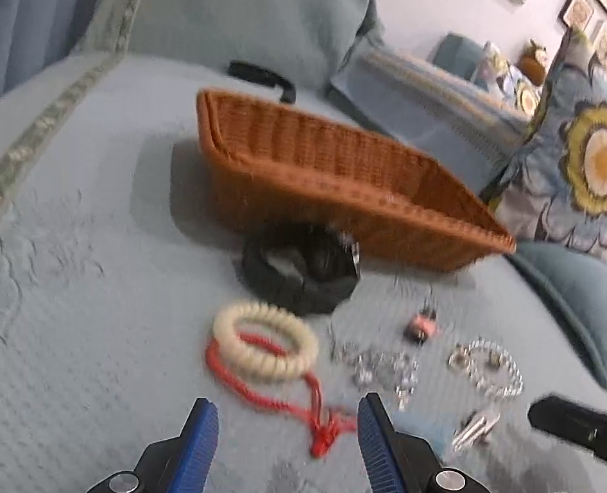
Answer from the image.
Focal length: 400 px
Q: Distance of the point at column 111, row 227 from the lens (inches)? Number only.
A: 9.3
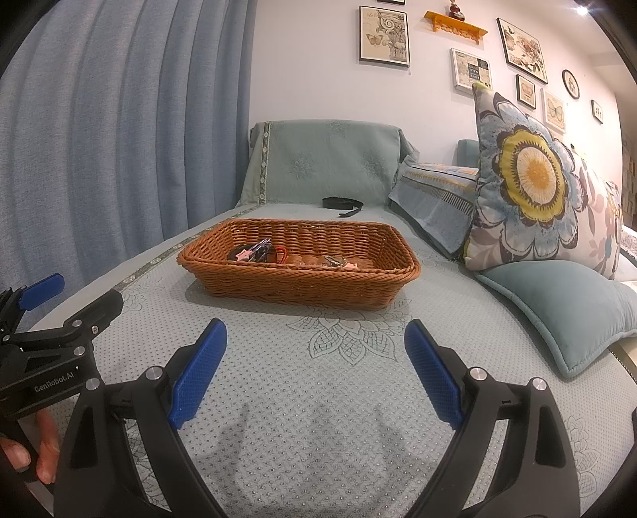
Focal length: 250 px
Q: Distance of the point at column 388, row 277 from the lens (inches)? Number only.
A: 9.2
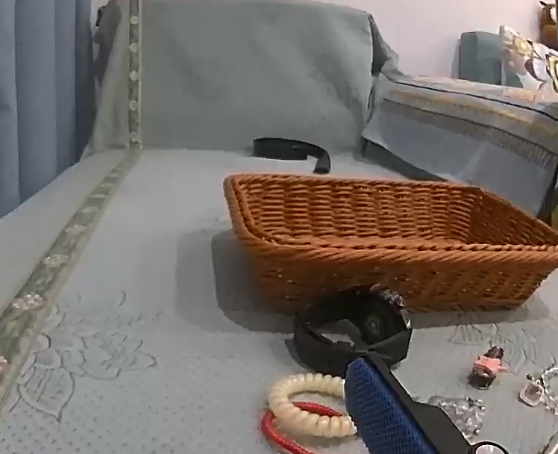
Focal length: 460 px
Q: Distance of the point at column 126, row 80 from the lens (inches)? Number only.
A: 44.6
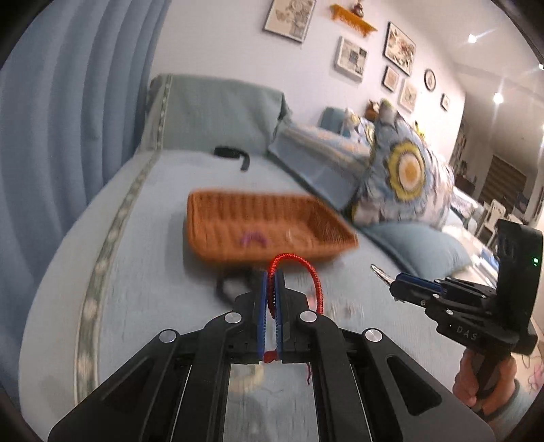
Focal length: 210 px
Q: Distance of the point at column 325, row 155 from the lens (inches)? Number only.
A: 30.4
